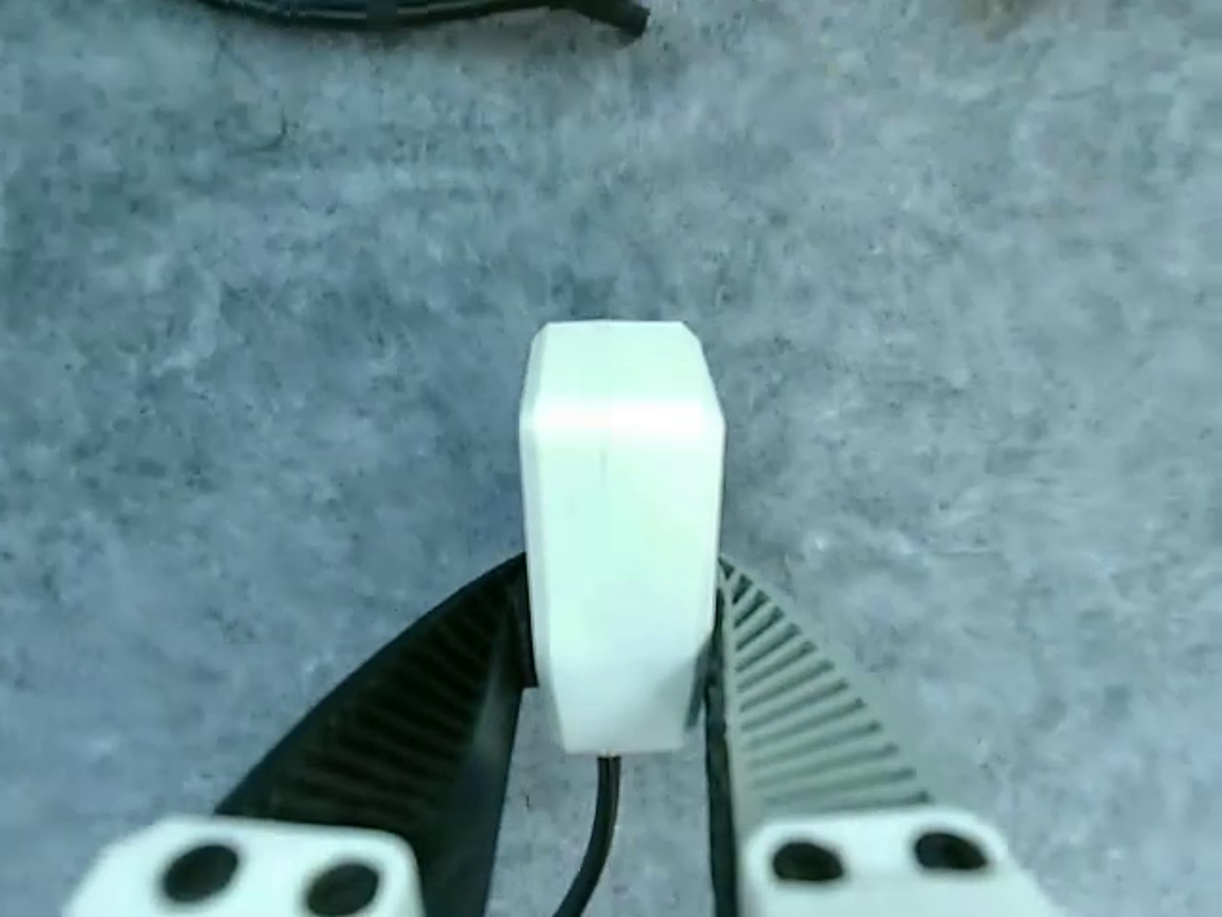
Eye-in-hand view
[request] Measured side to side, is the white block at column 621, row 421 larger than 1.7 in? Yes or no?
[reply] no
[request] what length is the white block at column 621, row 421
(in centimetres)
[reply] 5.8
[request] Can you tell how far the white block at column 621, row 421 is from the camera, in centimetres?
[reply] 9.3
